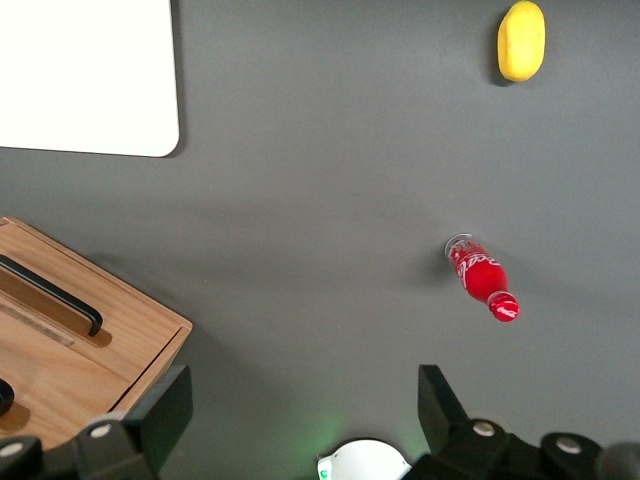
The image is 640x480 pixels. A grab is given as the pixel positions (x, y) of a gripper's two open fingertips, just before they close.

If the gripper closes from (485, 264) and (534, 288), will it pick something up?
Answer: No

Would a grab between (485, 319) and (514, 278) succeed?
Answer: Yes

